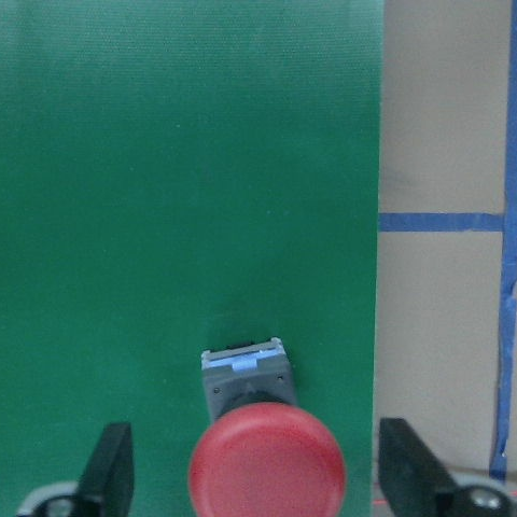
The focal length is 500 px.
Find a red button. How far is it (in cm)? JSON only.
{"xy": [268, 460], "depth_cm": 15.9}
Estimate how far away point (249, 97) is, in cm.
18.3
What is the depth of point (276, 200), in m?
0.187
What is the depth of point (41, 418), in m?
0.189
